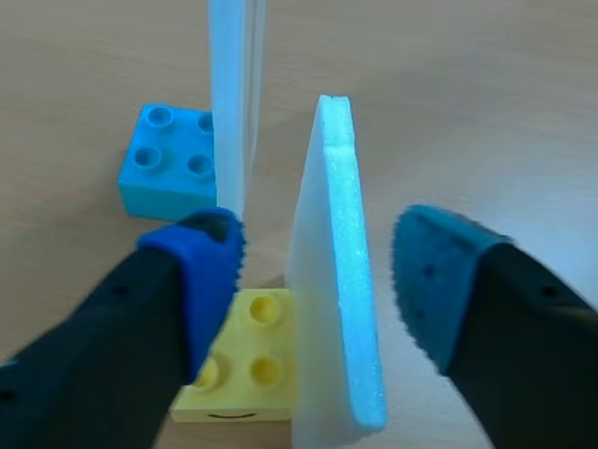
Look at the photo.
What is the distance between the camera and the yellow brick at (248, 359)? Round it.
14 centimetres

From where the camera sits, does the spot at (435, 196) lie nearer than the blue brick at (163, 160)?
no

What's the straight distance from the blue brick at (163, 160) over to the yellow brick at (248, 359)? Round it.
6 centimetres

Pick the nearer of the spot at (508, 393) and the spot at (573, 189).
the spot at (508, 393)

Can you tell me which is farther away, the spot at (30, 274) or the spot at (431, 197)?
the spot at (431, 197)

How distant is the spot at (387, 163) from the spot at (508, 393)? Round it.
11 centimetres

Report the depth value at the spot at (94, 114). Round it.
19 centimetres

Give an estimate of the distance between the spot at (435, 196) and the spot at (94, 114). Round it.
12 centimetres

